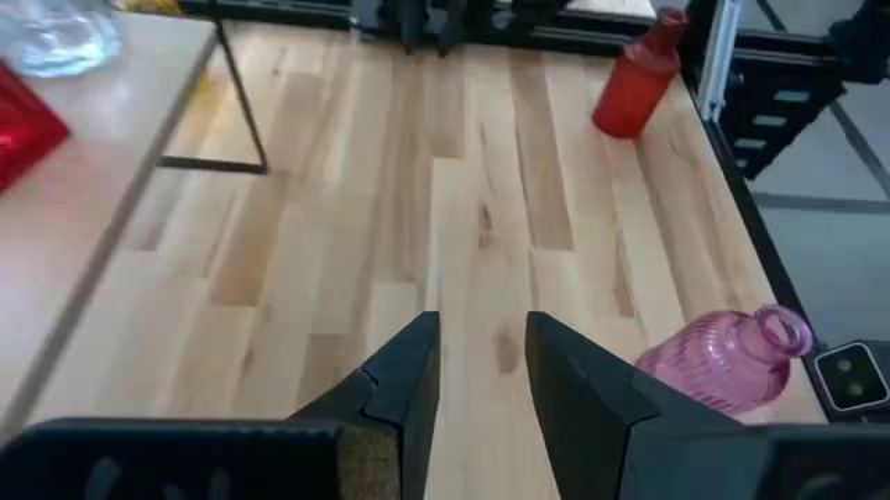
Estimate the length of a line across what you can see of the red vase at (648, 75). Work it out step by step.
Physical size ~ 5.9 cm
Edges: (618, 56), (668, 87)
Apparent size = sqrt((668 - 618)**2 + (87 - 56)**2) = 59 px
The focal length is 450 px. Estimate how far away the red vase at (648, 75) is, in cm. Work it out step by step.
Depth = focal length * physical size / apparent size = 450 * 5.9 / 59 = 45.0 cm
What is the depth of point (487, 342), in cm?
35.6
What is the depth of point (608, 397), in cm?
6.6
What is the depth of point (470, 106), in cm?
50.6
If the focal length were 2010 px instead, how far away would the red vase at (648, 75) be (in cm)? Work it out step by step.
Depth = focal length * physical size / apparent size = 2010 * 5.9 / 59 = 201.0 cm
